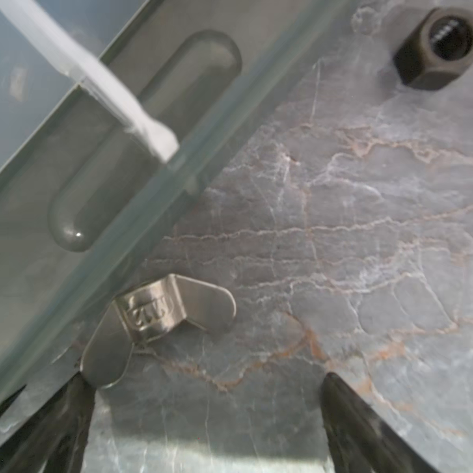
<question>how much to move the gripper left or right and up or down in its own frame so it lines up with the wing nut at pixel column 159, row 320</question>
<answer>left 1.5 cm, up 2.4 cm</answer>
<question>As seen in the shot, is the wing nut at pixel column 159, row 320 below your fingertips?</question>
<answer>no</answer>
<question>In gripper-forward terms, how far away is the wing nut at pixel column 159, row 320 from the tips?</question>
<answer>0.5 cm</answer>
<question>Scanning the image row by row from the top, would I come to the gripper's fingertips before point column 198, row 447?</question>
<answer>yes</answer>
